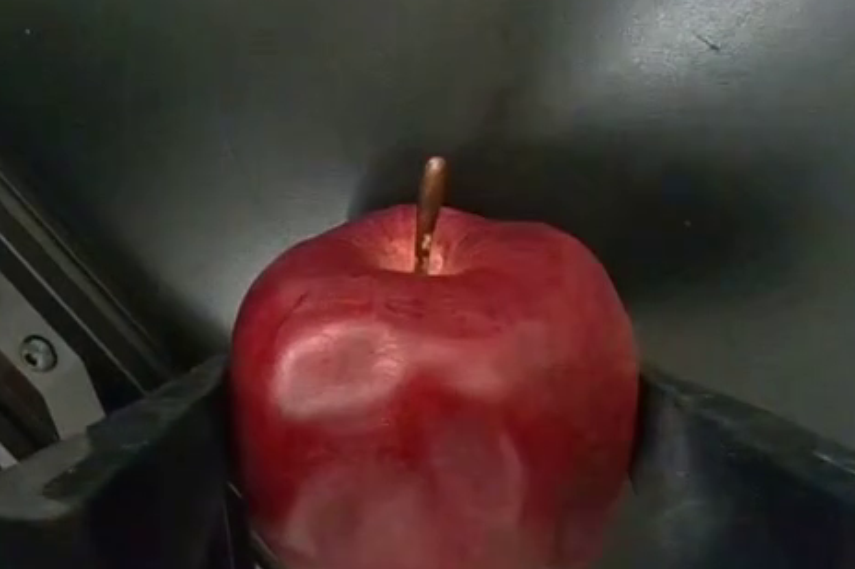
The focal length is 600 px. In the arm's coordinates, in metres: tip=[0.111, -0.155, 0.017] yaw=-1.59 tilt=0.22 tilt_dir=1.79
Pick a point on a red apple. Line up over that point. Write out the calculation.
Red apple: pixel (433, 389)
Where the gripper would land: (427, 380)
Error right in the picture ≈ 0.004 m
Error up in the picture ≈ 0.018 m
Picture right, in the arm's axes = (cos(yaw), sin(yaw)) = (cos(-1.59), sin(-1.59)) = (-0.019, -1.000)
Picture up, in the arm's axes = (-sin(yaw), cos(yaw)) = (1.000, -0.019)
Move = error right * picture right + error up * picture up = 0.004 * (-0.019, -1.000) + 0.018 * (1.000, -0.019) = (0.018, -0.004) m
New position = tip + move = (0.111, -0.155) + (0.018, -0.004) = (0.129, -0.159) m
Length of the move = sqrt(0.018^2 + (-0.004)^2) = 0.018 m
Lined up to begin with (within 0.02 m)? 0.018 < 0.02, so yes
